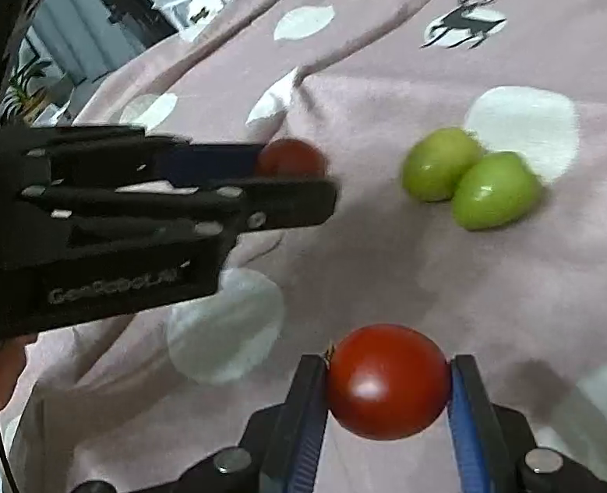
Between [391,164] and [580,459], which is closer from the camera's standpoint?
[580,459]

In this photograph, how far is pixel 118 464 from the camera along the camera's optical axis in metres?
0.22

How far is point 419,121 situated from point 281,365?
16.3 cm

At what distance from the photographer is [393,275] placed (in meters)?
0.23

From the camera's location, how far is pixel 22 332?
94mm

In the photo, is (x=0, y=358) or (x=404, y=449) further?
(x=404, y=449)

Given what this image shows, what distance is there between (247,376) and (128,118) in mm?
358

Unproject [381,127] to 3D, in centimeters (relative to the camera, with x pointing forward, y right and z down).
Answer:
(29.3, 4.8, -7.5)

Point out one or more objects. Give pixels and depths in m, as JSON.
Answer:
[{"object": "brighter red tomato", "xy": [387, 392], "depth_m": 0.103}]

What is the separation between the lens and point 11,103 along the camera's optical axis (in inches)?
77.59

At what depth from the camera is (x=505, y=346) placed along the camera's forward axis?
0.596 ft

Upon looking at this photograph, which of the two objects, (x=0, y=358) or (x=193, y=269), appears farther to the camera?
(x=0, y=358)

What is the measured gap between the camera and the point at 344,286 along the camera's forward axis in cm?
23.9

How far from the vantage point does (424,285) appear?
22.1cm

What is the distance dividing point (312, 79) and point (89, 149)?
20.3 cm

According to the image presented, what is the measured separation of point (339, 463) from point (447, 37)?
33.0 cm

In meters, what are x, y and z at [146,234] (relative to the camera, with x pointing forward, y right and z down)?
(0.120, -0.041, -0.003)

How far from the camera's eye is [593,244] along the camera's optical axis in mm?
189
